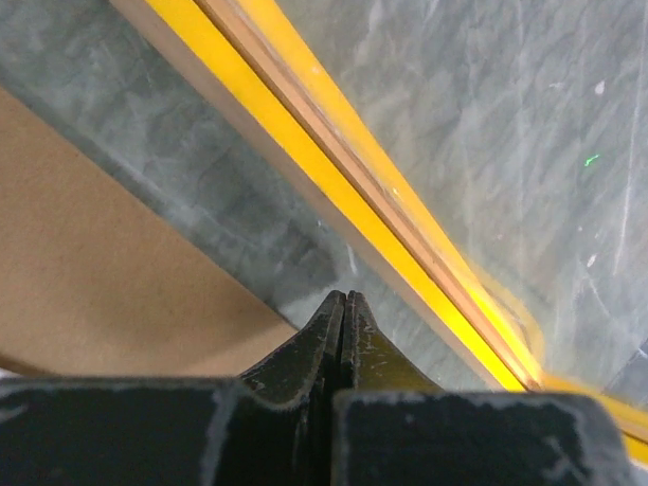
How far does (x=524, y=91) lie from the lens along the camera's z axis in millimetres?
165

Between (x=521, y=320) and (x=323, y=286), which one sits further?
(x=521, y=320)

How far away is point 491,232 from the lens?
18.7 centimetres

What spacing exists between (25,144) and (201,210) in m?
0.041

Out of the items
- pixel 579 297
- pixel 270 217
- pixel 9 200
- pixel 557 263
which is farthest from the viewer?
pixel 579 297

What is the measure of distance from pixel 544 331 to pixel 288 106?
0.658 ft

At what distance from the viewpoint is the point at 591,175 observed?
0.204 meters

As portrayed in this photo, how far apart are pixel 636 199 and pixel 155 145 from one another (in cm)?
23.9

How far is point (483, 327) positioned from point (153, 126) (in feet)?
0.467

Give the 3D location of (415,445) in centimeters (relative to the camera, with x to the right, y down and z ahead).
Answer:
(0.6, 1.4, 3.1)

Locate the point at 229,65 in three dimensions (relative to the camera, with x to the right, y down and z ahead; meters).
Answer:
(-0.020, -0.039, 0.102)

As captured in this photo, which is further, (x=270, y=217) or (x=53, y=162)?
(x=270, y=217)

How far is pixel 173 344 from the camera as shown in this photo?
0.450ft

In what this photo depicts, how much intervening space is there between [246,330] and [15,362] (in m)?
0.059

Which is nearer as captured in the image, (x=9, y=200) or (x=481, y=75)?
(x=9, y=200)

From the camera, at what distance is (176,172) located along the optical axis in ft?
0.398

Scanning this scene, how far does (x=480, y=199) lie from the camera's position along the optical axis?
177mm

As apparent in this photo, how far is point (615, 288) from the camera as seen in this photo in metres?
0.259

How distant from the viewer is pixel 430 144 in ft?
0.508

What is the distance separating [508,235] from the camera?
193 mm

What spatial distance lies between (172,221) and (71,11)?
0.052 m

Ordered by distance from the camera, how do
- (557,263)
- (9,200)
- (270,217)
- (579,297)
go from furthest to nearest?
(579,297) > (557,263) > (270,217) > (9,200)

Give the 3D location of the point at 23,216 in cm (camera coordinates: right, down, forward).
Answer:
(-6.6, -0.6, 10.8)
